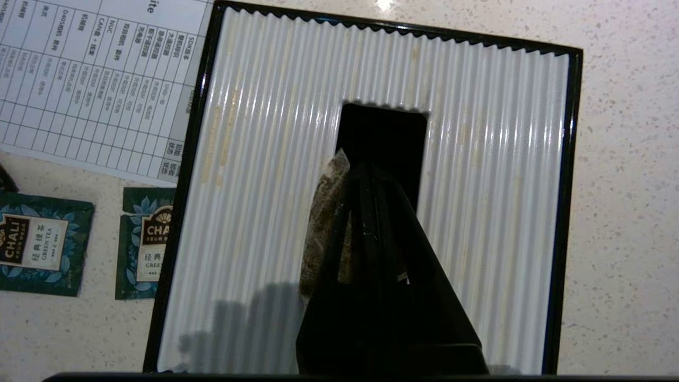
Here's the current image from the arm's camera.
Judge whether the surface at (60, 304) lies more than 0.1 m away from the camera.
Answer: yes
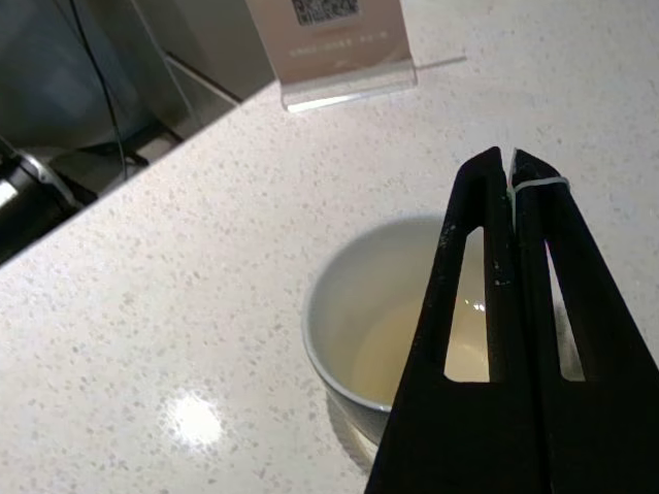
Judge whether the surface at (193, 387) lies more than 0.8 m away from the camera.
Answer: no
